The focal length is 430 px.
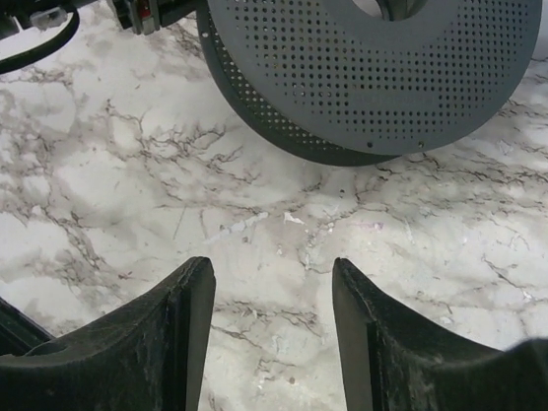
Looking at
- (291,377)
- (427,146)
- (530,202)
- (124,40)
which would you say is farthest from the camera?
(124,40)

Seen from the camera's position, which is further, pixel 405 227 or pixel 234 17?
pixel 405 227

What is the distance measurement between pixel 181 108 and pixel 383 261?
232 mm

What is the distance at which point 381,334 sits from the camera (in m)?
0.080

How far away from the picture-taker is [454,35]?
0.803 feet

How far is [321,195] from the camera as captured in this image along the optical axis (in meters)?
0.325

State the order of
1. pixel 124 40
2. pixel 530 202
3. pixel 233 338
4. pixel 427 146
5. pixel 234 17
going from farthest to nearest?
pixel 124 40, pixel 233 338, pixel 530 202, pixel 427 146, pixel 234 17

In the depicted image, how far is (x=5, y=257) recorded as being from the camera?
0.429 metres

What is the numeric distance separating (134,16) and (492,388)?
27.5 centimetres

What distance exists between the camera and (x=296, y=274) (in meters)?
0.315

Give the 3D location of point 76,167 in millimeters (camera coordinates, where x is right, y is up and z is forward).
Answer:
(-195, 38, 428)

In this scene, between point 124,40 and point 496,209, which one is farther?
point 124,40

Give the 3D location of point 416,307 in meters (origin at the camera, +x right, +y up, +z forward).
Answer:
(0.094, -0.067, 0.278)

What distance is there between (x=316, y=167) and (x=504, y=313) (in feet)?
0.539

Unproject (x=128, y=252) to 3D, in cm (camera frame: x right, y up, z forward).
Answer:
(-12.6, -4.1, 37.6)

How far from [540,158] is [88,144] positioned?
1.294 feet

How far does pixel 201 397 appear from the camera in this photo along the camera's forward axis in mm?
314

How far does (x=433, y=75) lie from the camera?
0.242 m

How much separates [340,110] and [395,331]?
0.166 m

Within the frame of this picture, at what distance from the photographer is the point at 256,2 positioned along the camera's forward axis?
0.219 metres

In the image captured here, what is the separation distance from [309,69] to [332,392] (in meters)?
0.205

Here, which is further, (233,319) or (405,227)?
(233,319)

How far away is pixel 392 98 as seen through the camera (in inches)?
9.31
